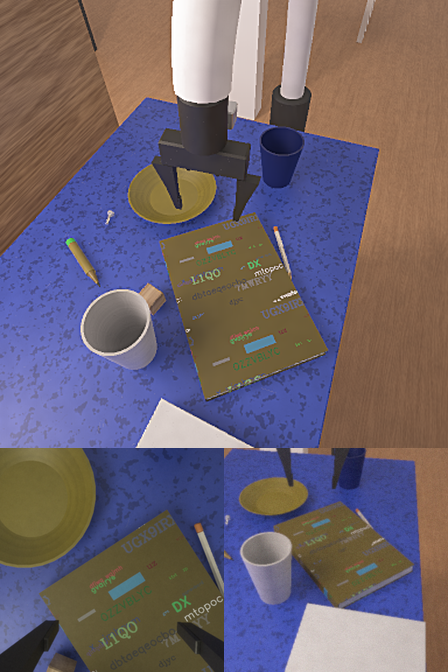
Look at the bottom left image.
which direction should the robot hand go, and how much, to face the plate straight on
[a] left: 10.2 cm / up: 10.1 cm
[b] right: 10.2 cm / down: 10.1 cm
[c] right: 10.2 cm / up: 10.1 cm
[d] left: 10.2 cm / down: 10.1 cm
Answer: a
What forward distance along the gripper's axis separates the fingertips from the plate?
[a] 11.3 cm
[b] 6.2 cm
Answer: a
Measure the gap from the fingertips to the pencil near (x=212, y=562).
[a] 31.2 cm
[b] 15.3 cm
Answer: b
